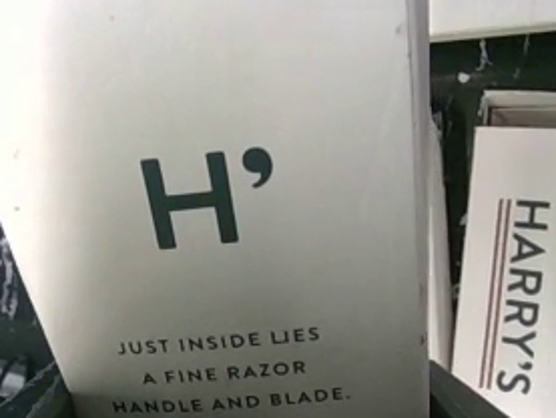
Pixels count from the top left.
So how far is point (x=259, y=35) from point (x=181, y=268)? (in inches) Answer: 1.3
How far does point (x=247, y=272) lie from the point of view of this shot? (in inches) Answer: 4.2
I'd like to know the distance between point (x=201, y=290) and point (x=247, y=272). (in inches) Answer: 0.3
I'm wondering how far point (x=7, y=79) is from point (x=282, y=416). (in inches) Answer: 2.4
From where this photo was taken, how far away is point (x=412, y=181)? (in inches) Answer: 3.9
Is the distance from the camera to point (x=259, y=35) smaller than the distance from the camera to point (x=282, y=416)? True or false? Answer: True
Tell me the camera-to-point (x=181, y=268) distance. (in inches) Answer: 4.2
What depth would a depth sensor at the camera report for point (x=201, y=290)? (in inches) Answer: 4.2
